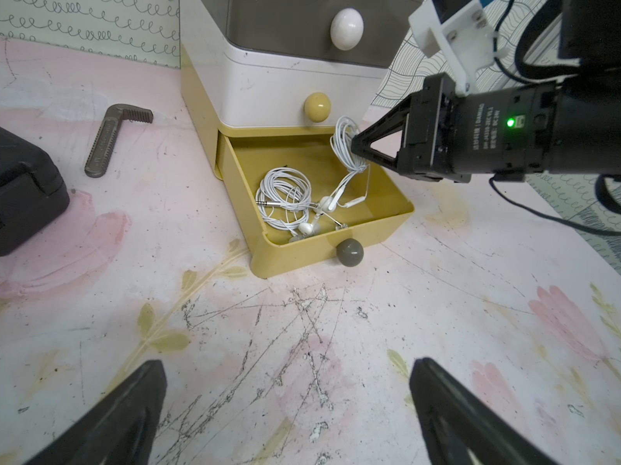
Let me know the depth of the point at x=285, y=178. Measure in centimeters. 35.1 cm.
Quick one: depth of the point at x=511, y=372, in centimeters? 31.1 cm.
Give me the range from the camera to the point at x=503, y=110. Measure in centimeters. 18.7 cm.
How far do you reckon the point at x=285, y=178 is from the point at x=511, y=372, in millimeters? 334 mm.
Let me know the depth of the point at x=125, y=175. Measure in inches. 10.8 in.
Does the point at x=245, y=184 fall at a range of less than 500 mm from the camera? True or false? True.
